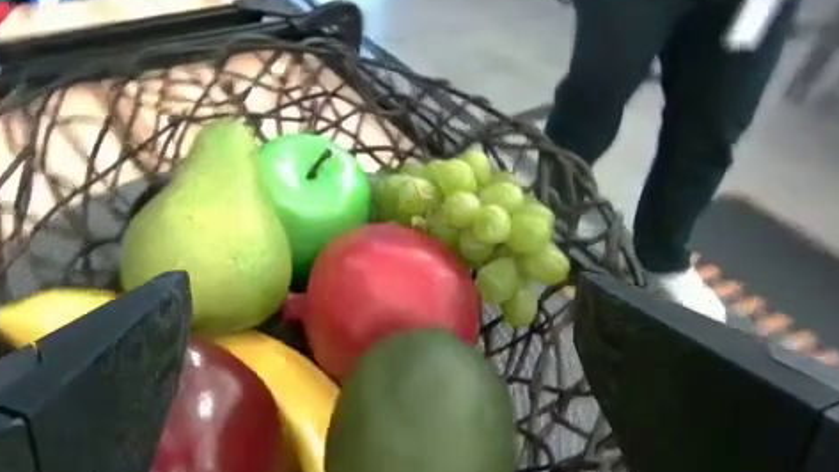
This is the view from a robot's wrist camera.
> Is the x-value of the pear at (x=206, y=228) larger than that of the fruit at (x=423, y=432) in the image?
no
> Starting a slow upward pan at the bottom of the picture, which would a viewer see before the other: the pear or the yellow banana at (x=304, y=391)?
the yellow banana
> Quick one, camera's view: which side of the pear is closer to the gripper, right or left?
right
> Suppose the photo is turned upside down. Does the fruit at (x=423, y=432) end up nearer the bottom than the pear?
no
